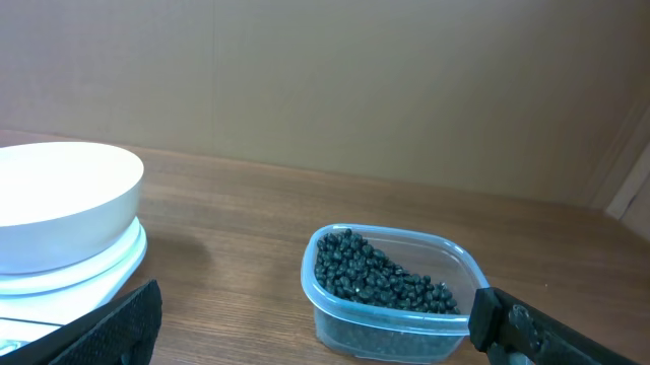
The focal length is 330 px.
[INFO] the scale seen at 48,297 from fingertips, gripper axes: 230 millimetres to the left; 130 millimetres down; 135 millimetres forward
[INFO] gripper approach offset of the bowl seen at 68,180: 258 millimetres
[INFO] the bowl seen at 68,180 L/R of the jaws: Left
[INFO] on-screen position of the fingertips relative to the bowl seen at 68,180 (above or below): Below
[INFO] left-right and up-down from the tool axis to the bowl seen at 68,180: 285 millimetres to the left; 79 millimetres down
